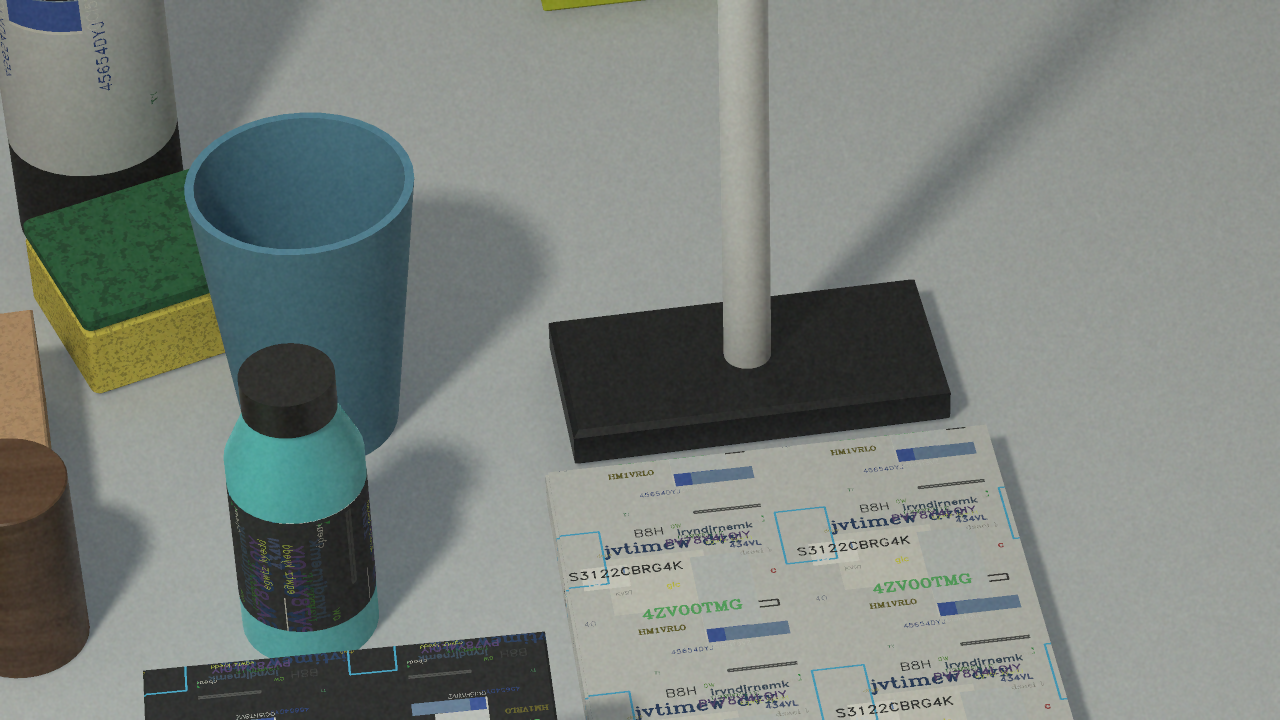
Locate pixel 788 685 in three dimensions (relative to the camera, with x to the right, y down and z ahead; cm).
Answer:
(4.6, 10.2, 139.0)

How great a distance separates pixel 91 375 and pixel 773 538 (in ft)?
0.813

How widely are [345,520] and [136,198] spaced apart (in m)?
0.210

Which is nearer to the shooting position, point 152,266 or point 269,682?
point 269,682

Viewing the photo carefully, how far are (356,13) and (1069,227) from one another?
0.294m

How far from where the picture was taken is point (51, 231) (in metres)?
1.537

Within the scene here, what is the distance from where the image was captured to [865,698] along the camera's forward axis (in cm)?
138.5

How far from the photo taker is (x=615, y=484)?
146.3 centimetres

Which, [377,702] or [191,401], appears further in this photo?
[191,401]

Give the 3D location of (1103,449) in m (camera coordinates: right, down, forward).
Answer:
(0.155, 0.030, 1.490)

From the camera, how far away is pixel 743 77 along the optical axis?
1.423 meters

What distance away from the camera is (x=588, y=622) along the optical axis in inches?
55.66

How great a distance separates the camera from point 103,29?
1514mm

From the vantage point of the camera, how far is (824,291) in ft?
5.029

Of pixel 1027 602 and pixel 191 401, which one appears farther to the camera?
pixel 191 401

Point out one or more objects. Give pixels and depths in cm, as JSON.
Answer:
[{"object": "bottle", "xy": [299, 508], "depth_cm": 137.7}]

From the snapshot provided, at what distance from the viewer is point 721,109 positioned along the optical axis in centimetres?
143.8

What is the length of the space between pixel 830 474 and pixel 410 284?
187 mm
